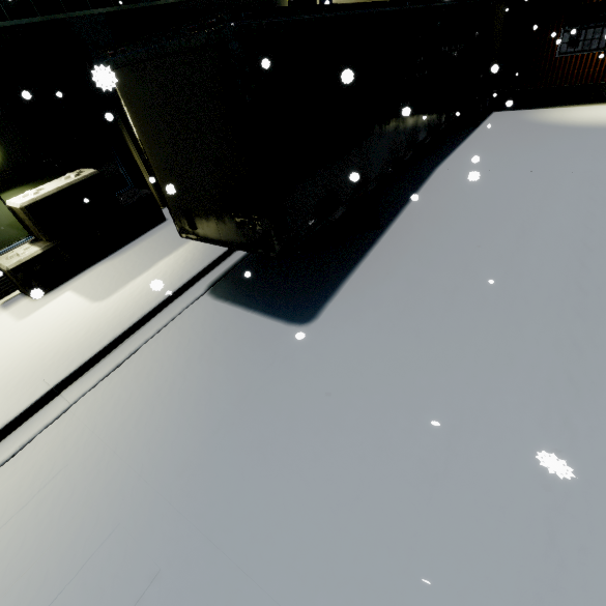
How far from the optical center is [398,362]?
4861 millimetres

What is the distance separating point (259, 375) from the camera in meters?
5.21

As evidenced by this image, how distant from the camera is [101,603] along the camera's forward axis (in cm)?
346

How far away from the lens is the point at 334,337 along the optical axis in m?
5.47

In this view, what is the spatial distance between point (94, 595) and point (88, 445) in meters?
1.93

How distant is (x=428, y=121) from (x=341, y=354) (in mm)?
6805

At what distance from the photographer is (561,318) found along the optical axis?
4813 millimetres

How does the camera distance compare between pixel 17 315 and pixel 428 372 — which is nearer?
pixel 428 372

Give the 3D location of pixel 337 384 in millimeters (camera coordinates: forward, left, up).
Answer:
(4787, -496, -1174)

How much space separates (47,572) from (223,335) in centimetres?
359

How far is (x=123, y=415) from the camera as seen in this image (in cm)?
519

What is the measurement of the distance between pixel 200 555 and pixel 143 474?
4.43 ft

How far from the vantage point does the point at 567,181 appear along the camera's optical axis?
761 cm

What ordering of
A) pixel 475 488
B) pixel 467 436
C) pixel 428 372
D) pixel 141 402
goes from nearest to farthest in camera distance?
pixel 475 488, pixel 467 436, pixel 428 372, pixel 141 402

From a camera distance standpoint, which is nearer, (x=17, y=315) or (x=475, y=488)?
(x=475, y=488)

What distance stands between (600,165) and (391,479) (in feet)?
30.6

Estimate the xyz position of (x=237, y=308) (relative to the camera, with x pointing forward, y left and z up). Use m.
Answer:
(6.59, 1.29, -0.10)

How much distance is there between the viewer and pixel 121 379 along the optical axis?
578 centimetres

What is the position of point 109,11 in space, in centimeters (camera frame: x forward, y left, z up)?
(852, 502, 756)

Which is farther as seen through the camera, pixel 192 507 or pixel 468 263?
pixel 468 263

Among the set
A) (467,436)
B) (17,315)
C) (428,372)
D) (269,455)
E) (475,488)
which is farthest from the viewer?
(17,315)

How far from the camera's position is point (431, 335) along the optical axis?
5.09 metres

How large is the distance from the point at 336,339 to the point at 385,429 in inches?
66.5
